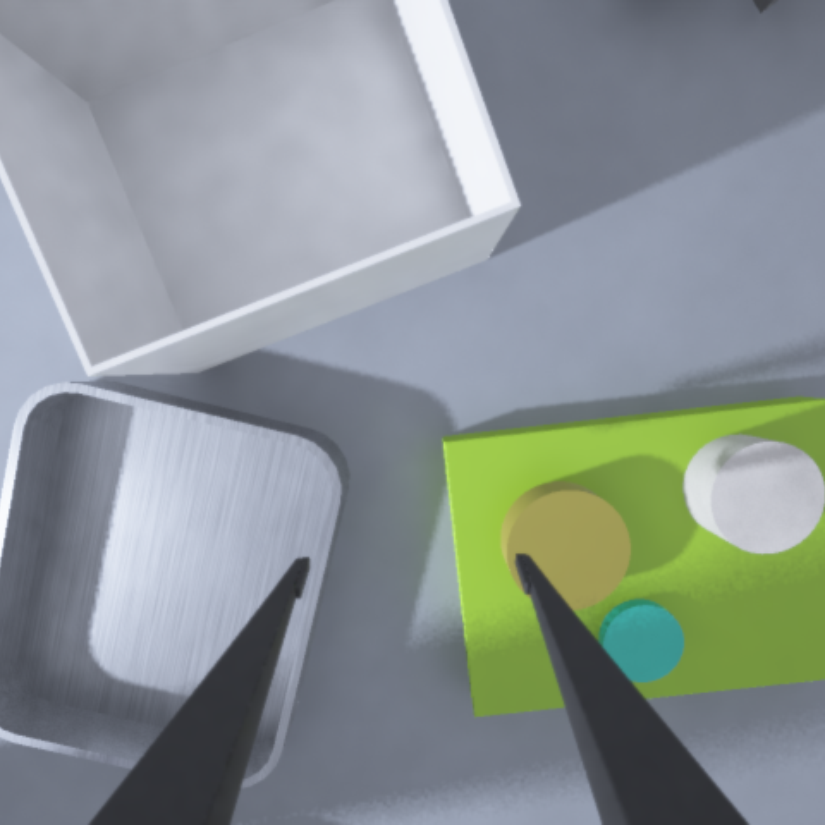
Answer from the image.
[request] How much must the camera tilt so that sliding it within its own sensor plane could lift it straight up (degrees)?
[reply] 85
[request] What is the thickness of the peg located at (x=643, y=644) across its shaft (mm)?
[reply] 37
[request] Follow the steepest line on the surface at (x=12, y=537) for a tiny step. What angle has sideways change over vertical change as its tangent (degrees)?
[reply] 1
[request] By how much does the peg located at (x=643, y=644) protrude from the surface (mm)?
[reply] 7
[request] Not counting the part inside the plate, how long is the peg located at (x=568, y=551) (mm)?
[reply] 18
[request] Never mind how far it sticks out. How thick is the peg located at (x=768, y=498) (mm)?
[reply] 48
